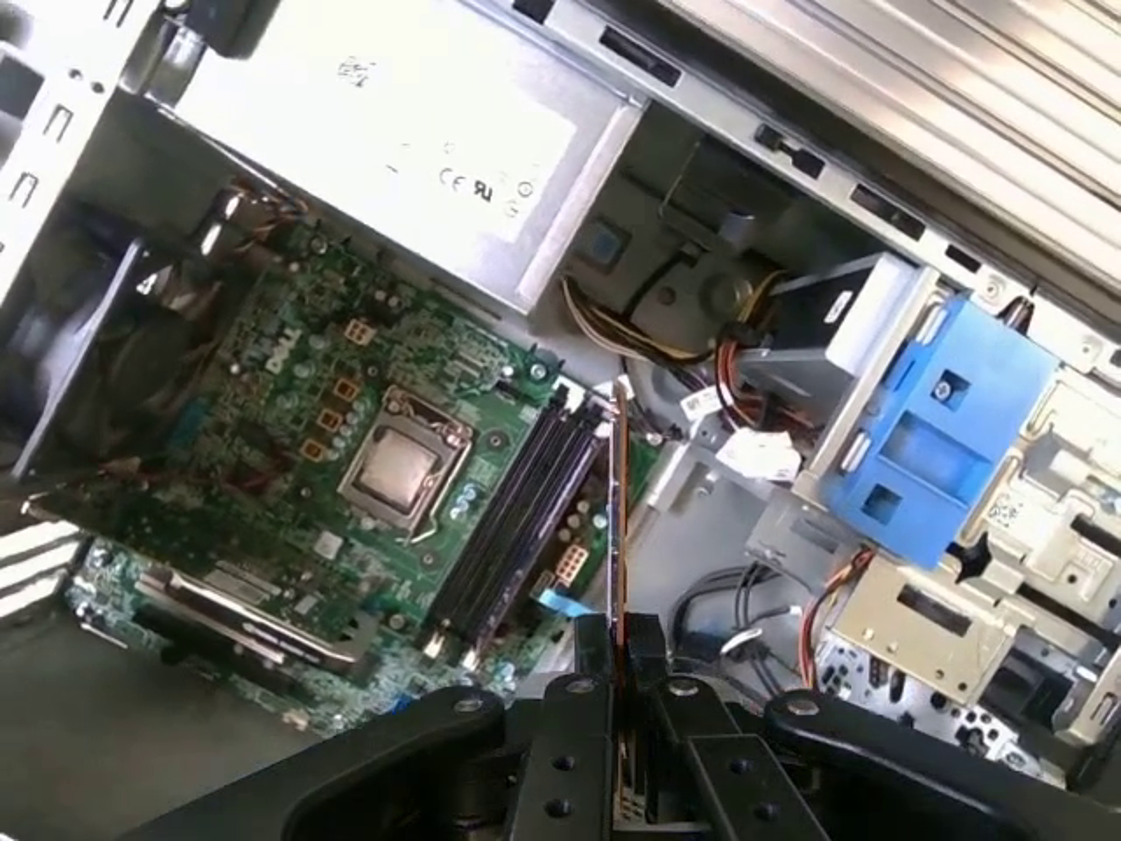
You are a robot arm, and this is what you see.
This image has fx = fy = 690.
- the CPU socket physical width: 5.0cm
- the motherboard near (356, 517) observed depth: 37.5cm
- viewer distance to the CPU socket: 36.7cm
